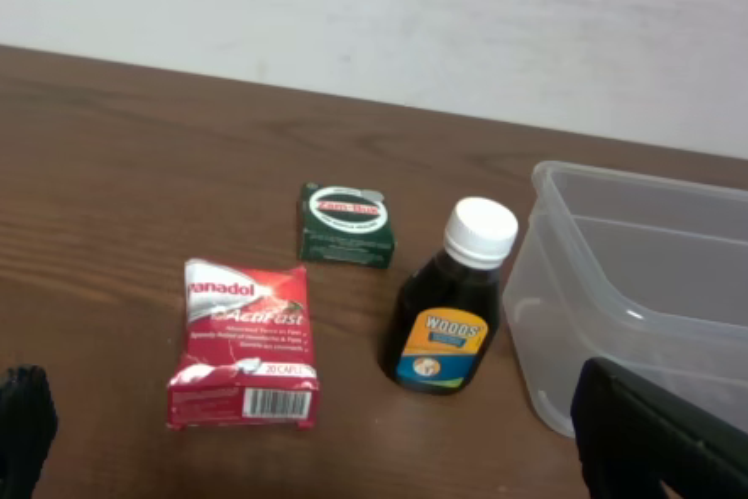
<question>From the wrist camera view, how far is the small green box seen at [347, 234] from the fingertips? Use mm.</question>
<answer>about 275 mm</answer>
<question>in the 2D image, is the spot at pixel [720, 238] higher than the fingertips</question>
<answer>yes</answer>
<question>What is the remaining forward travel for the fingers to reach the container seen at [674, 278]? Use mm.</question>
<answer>about 231 mm</answer>
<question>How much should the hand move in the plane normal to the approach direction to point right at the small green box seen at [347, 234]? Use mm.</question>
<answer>right: 31 mm / down: 113 mm</answer>
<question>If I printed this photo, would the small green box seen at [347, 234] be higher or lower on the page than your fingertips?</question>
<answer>higher</answer>
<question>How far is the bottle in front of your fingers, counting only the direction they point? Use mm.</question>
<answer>about 141 mm</answer>
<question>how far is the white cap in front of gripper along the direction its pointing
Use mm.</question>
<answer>about 138 mm</answer>
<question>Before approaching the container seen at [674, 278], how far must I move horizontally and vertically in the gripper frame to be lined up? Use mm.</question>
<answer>right: 249 mm / down: 137 mm</answer>
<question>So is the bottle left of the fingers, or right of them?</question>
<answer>right</answer>
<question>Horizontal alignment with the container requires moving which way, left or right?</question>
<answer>right</answer>
